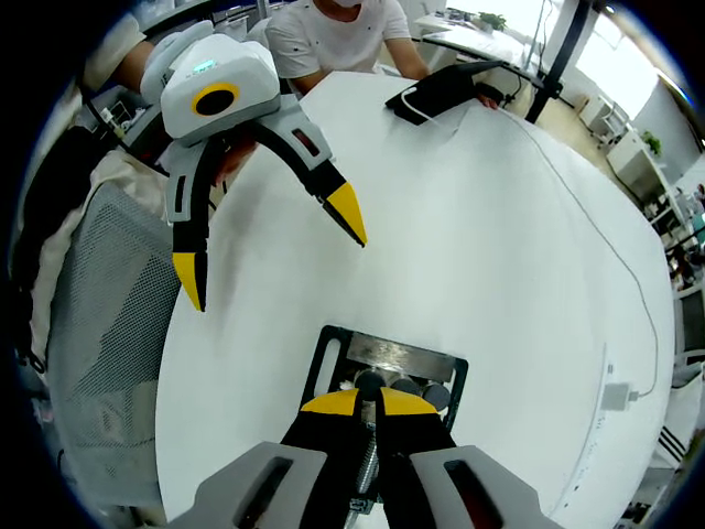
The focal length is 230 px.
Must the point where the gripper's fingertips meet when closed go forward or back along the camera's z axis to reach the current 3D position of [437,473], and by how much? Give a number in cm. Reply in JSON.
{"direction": "back", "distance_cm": 8.0}

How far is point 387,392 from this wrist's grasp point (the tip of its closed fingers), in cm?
3.2

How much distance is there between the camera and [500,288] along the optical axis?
0.219 meters

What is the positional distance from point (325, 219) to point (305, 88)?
56.2 cm

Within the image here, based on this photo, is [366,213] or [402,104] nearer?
[366,213]

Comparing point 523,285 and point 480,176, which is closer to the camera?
point 523,285

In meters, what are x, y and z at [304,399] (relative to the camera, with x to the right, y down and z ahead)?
(-0.053, 0.106, 0.181)

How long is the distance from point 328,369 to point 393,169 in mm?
236

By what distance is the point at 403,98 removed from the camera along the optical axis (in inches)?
9.16

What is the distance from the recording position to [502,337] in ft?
0.665

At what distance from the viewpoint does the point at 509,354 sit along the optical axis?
0.197 meters

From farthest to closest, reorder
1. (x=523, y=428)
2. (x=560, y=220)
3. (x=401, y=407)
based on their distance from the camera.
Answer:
(x=560, y=220)
(x=523, y=428)
(x=401, y=407)

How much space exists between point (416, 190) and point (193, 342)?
30.5 centimetres

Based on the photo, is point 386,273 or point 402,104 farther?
point 402,104

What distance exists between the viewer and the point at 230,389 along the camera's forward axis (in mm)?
183

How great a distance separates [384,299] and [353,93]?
0.381 meters

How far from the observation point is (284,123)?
13.1 centimetres

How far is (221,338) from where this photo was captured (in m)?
0.198

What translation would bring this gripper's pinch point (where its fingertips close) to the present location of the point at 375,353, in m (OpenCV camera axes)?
(0.003, -0.010, 0.031)

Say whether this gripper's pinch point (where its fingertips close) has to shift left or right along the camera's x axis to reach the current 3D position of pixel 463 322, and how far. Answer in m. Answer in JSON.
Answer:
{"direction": "right", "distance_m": 0.090}

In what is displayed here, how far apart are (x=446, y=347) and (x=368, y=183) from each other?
196 mm

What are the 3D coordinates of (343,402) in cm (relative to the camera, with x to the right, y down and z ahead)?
(-0.9, 5.1, 8.7)

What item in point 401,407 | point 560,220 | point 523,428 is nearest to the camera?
point 401,407

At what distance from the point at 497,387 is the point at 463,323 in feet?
0.255

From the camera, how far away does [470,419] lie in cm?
17.8

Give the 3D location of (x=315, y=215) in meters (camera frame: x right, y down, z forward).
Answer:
(-0.053, -0.068, 0.241)

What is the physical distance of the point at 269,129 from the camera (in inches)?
5.05
